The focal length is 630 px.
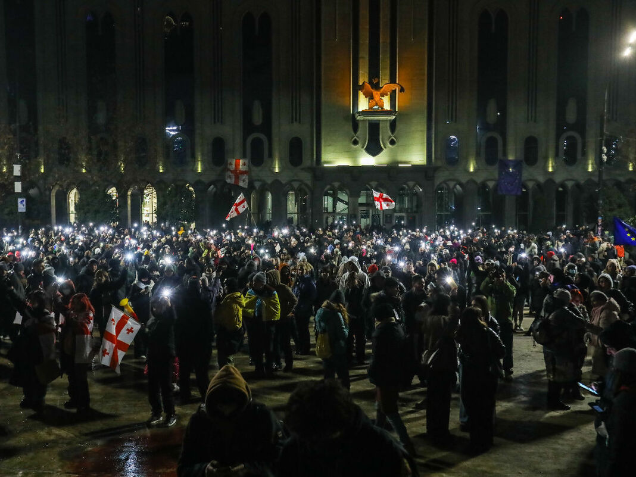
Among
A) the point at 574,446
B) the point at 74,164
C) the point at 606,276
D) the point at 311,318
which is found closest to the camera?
the point at 574,446

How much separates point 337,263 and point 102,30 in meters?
32.5

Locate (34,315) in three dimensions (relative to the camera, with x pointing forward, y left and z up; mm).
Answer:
(7887, 3551, -963)

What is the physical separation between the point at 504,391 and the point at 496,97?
35.3 m

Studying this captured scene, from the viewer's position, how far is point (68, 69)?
4126 centimetres

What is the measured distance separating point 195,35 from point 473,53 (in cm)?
1823

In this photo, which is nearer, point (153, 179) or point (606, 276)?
point (606, 276)

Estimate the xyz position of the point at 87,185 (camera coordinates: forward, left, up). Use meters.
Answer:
(40.18, 14.69, 3.38)

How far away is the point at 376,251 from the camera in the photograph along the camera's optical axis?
20527 millimetres

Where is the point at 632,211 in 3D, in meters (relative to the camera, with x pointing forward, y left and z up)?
(37.40, -18.44, 1.61)

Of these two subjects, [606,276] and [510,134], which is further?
[510,134]

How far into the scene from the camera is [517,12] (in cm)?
4083

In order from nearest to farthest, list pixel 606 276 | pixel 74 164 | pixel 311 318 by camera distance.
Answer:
1. pixel 606 276
2. pixel 311 318
3. pixel 74 164

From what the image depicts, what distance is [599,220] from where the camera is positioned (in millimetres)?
25307

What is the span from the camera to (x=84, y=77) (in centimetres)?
4143

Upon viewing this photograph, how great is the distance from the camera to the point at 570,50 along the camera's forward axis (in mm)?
40717

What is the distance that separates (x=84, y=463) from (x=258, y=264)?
25.4 feet

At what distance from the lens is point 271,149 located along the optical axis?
138 ft

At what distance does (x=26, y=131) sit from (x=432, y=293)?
3912cm

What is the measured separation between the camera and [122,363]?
1079 centimetres

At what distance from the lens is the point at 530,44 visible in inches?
1603

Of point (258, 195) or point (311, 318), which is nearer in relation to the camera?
point (311, 318)

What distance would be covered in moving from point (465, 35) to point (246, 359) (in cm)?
3509
